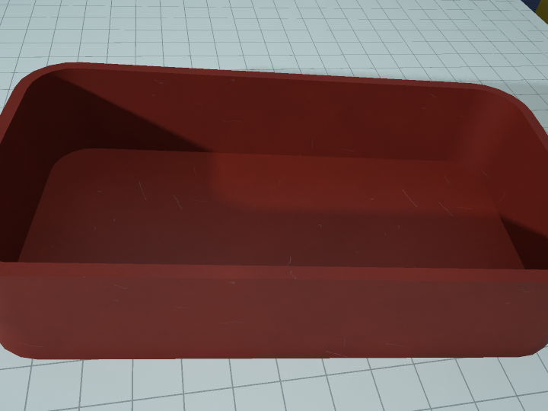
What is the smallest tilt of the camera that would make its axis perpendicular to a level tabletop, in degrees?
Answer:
44
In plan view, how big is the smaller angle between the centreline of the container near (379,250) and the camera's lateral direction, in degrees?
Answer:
3
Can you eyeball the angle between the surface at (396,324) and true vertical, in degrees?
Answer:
0
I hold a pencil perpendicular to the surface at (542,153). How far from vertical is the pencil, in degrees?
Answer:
90
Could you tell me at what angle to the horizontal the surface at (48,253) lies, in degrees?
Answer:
0
